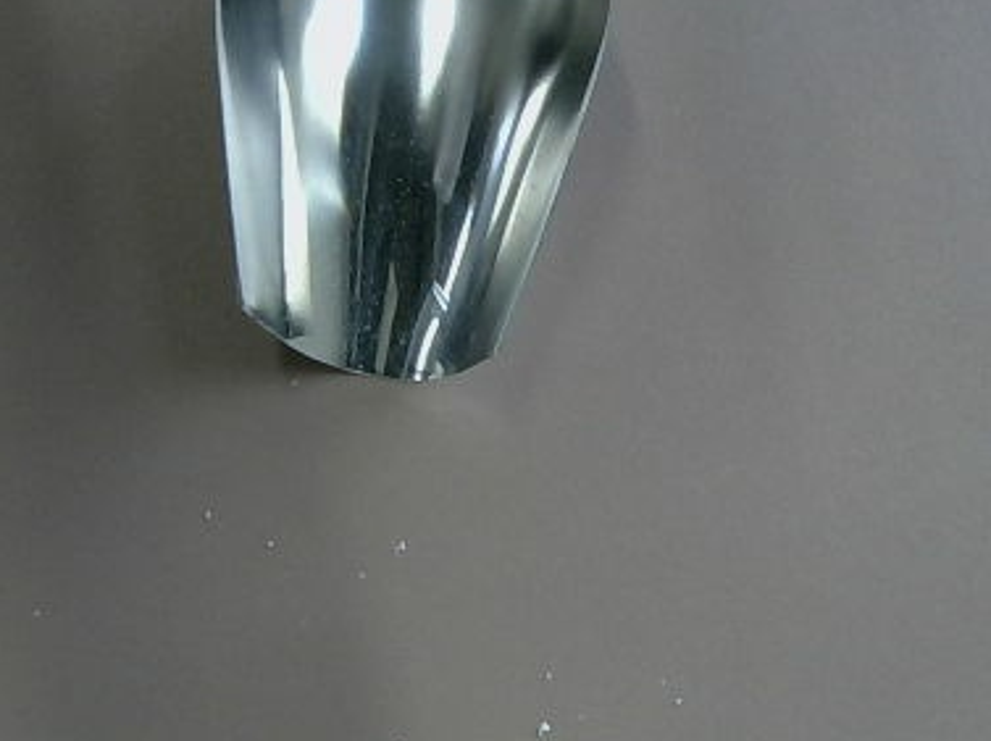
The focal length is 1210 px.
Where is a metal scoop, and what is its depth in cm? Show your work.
Pixel: (411, 74)
Edge pixels: (219, 69), (598, 69)
Size in the image = 598 - 219 = 379 px
Actual size ≈ 9.3 cm
Distance from the camera = focal length × actual size / size in the image = 1210 × 9.3 / 379 = 29.7 cm
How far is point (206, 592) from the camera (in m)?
0.334
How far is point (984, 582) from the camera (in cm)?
33.5
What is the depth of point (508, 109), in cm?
30.8
